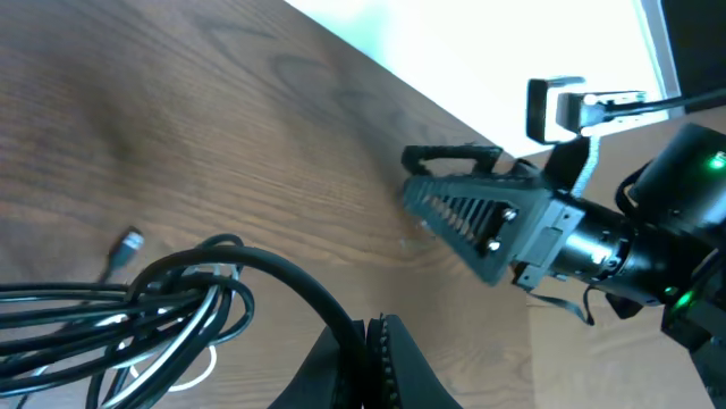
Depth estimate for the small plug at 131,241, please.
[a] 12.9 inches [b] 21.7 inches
[a] 12.9 inches
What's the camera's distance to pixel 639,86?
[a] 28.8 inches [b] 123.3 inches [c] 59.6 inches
[a] 28.8 inches
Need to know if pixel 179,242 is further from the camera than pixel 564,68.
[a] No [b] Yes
[a] No
